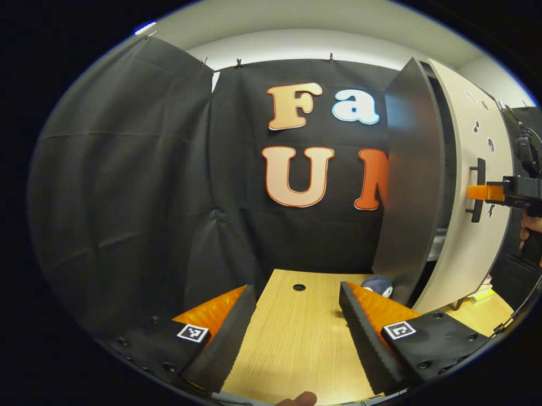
Q1. Report the depth value at the spot at pixel column 403, row 188. A rough figure will do. Reply in plain English.
A1. The distance between the lens and the spot at pixel column 403, row 188 is 44 cm.

Q2. Where along the depth axis is the spot at pixel column 191, row 210, counting from the camera? A rough figure will do. Reply in plain English.
A2. From where the picture was taken, the spot at pixel column 191, row 210 is about 77 cm away.

Q3. Quick sanity check: the spot at pixel column 174, row 172 more than 160 cm out from the camera?
A3. no

Q4. Depth to the spot at pixel column 231, row 240, please. A rough figure will do. Reply in plain English.
A4. Seen from the camera, the spot at pixel column 231, row 240 lies at a depth of 93 cm.

